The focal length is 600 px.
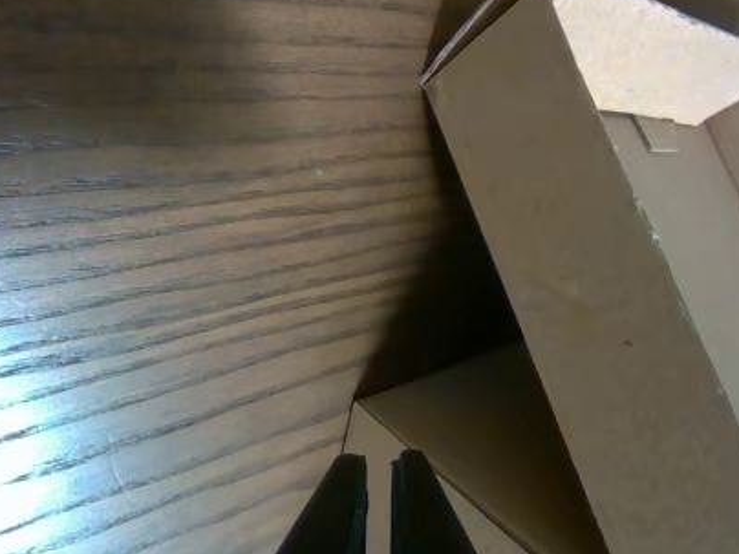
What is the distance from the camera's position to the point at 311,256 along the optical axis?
15.1 centimetres

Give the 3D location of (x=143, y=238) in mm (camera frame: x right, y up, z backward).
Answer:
(-45, 8, -118)

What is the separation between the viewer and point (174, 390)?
0.140 meters

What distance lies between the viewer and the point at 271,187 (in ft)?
0.439

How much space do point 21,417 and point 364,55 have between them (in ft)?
0.344

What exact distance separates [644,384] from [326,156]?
84 mm

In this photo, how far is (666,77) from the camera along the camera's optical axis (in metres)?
0.202

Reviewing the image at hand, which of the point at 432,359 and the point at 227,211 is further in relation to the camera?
the point at 432,359

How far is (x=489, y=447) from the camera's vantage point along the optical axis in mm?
173

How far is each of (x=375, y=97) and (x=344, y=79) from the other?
0.44 inches

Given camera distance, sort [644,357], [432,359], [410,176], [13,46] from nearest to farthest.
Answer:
[13,46] < [644,357] < [410,176] < [432,359]

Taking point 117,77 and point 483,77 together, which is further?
point 483,77

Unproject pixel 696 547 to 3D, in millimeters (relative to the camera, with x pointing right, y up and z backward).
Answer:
(61, -50, -110)

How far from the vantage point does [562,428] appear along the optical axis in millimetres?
127

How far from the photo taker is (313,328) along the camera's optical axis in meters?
0.163

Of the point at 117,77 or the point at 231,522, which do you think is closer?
the point at 117,77

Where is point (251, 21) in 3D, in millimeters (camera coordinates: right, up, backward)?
(-23, 49, -114)

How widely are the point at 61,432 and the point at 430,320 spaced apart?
0.116 m

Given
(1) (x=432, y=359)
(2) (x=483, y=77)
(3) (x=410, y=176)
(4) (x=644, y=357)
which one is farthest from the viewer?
(1) (x=432, y=359)

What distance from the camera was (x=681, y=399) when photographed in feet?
0.355

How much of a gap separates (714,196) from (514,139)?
16.4 cm

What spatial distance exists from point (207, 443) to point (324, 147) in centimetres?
8.2

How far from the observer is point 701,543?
109 millimetres
